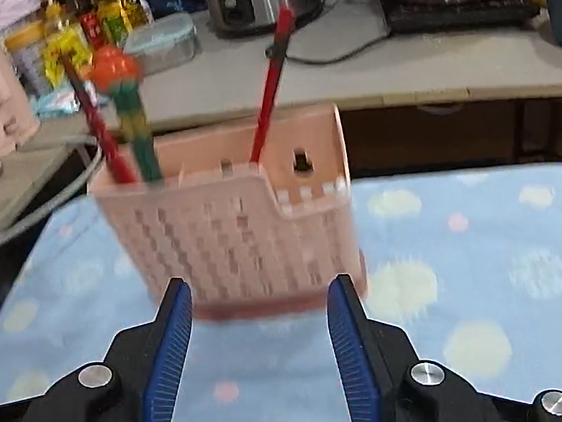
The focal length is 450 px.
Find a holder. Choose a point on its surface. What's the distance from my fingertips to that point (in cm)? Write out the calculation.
Where the fingertips would meet: at (263, 304), depth ≈ 12.9 cm
Holder: at (257, 242), depth ≈ 31.6 cm
Ahead = object depth - fingertip depth = 31.6 - 12.9 = 18.7 cm
Right of the fingertips ≈ -0.2 cm
Down from the fingertips ≈ 0.7 cm
Straight-line distance = sqrt(ahead^2 + right^2 + down^2) = sqrt(18.7^2 + (-0.2)^2 + 0.7^2) = 18.7 cm
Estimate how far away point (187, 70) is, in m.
0.823
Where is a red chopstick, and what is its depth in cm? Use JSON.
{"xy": [285, 21], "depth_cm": 28.2}
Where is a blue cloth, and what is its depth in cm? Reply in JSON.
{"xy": [528, 277], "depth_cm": 31.0}
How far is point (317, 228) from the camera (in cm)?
30.8
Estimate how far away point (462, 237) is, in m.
0.368
